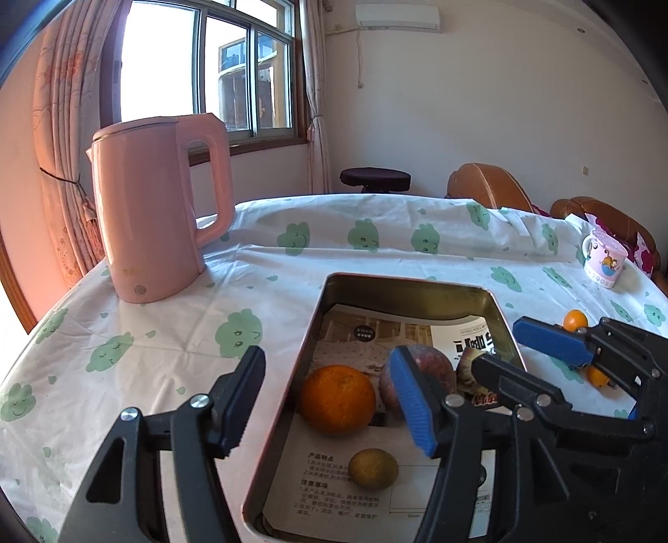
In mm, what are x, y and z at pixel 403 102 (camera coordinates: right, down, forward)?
(718, -1708, 1848)

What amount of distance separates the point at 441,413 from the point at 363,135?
2565 millimetres

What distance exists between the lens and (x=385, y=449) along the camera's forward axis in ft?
0.433

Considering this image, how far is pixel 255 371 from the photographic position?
103 mm

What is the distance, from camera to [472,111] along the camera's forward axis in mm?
1667

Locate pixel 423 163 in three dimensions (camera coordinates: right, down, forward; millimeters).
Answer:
(926, -1169, 2111)

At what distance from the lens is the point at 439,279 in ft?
0.956

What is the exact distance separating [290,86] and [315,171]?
84.6cm

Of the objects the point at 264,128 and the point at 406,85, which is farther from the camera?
the point at 406,85

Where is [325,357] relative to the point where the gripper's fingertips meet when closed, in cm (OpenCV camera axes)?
(-0.1, 2.3, 6.7)

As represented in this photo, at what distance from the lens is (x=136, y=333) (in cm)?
21.2

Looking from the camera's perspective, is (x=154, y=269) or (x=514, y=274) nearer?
(x=154, y=269)

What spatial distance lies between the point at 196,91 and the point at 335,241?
132.2 centimetres

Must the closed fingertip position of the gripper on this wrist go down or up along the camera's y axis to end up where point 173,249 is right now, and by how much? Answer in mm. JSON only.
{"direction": "up", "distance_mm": 78}

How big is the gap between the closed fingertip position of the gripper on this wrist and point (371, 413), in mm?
49

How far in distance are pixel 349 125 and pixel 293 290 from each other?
7.945 feet

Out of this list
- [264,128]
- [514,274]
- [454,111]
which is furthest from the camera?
[454,111]

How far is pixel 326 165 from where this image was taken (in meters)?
2.163

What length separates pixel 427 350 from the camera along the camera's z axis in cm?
14.5

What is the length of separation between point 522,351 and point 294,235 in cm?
31.4

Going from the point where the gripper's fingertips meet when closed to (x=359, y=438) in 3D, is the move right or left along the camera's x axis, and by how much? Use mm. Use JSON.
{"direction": "right", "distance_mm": 21}

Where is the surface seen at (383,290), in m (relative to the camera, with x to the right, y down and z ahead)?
(0.050, 0.005, 0.222)

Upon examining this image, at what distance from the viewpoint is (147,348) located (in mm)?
197

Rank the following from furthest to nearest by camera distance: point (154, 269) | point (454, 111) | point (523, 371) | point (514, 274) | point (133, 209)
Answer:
point (454, 111) > point (514, 274) > point (154, 269) > point (133, 209) > point (523, 371)

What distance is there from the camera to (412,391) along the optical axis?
86 millimetres

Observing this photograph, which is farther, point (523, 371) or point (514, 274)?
point (514, 274)

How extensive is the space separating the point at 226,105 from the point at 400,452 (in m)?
1.774
